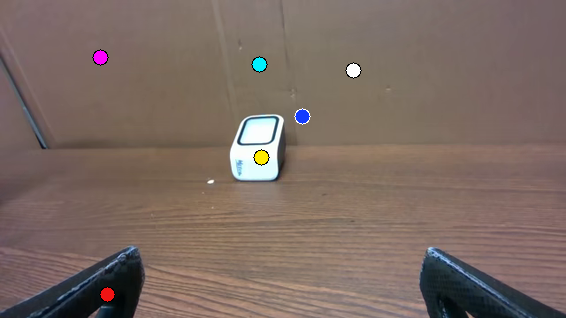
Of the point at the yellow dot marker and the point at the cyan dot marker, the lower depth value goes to the point at the yellow dot marker.
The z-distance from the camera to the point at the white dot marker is 22.1 in.
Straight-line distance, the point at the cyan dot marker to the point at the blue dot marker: 5.7 in.
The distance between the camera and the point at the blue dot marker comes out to 24.9 in.
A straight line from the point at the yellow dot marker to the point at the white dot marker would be 9.9 in long.
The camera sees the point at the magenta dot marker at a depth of 28.2 in.
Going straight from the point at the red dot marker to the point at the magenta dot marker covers 32.0 in.
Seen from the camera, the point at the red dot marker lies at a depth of 3.0 in.
